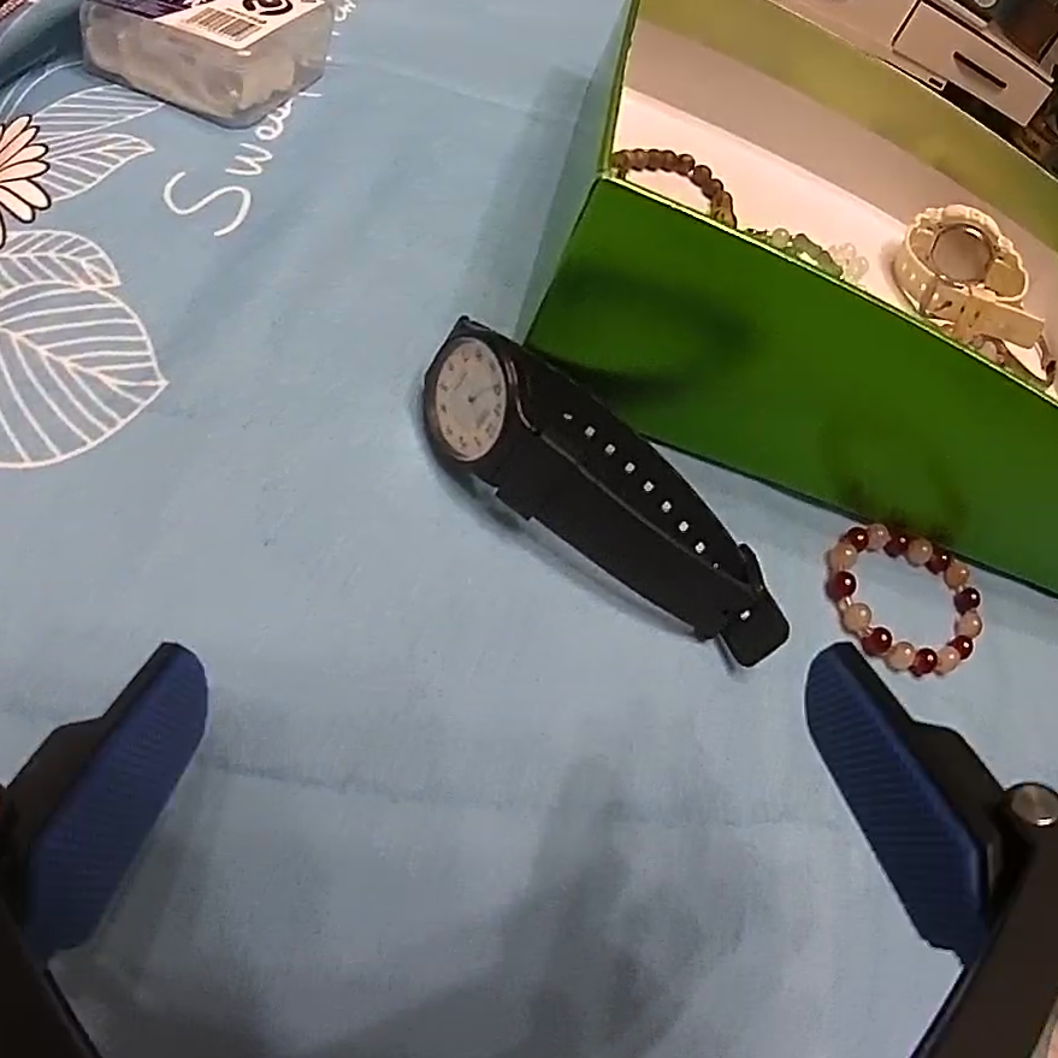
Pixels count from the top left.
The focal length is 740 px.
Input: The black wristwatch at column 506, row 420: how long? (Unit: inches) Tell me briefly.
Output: 4.0 inches or so.
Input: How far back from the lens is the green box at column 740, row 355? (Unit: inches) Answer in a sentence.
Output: It's 6.8 inches away.
